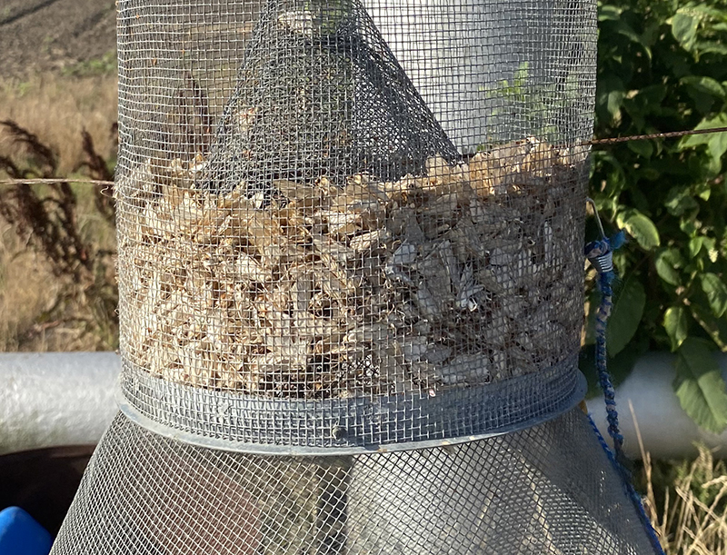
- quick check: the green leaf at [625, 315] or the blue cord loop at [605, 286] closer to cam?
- The blue cord loop.
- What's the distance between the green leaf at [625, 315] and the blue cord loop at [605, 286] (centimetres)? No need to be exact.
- 17cm.
